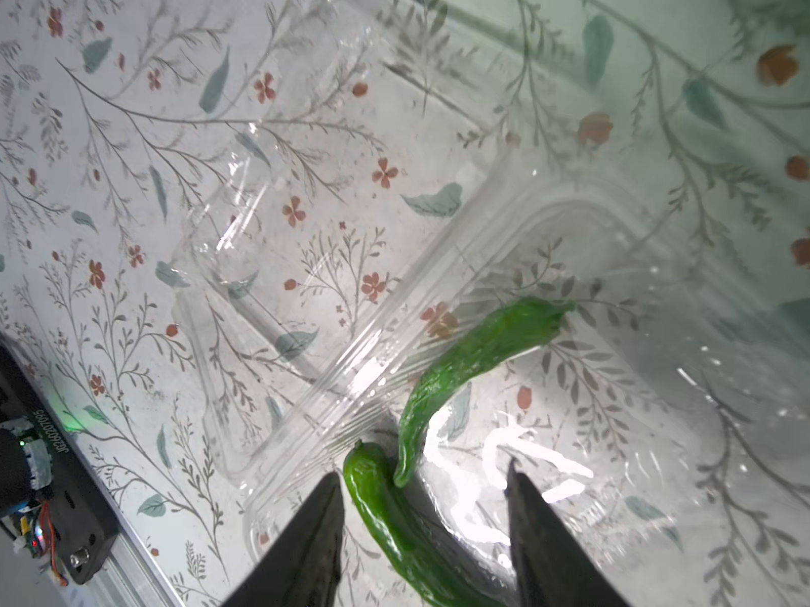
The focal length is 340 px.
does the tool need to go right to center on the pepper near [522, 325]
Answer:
yep
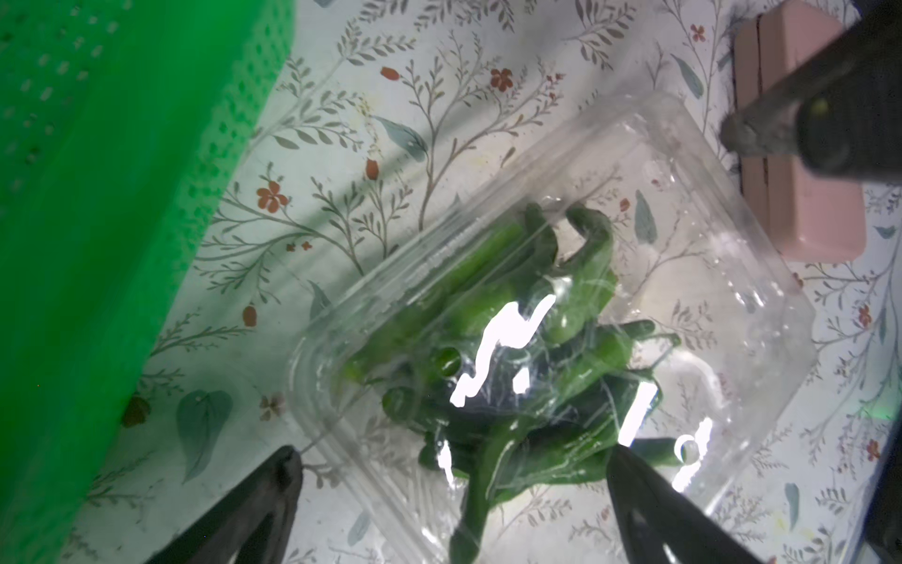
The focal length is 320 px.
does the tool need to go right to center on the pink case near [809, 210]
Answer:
yep
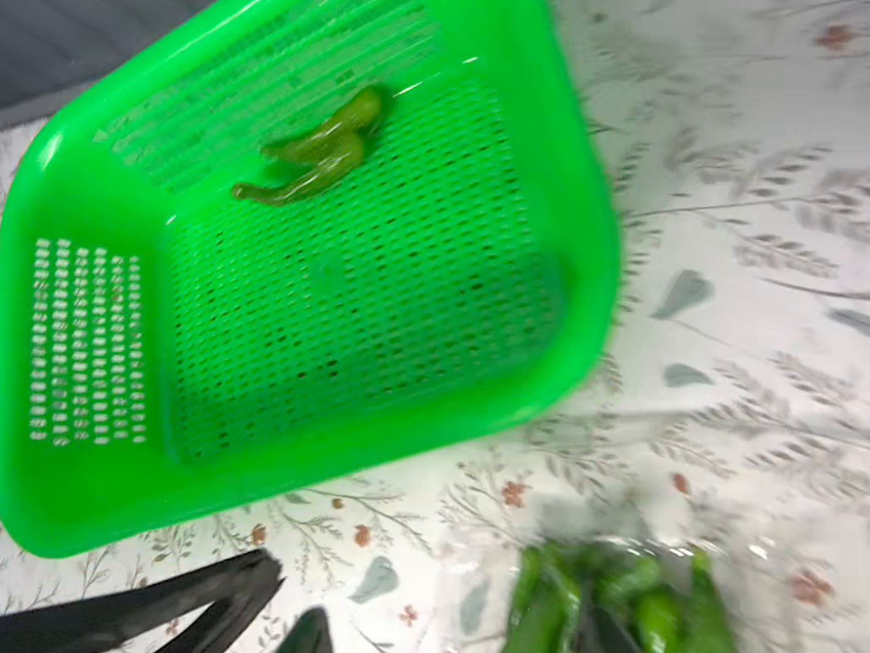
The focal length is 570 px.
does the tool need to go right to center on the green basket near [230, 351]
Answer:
nope
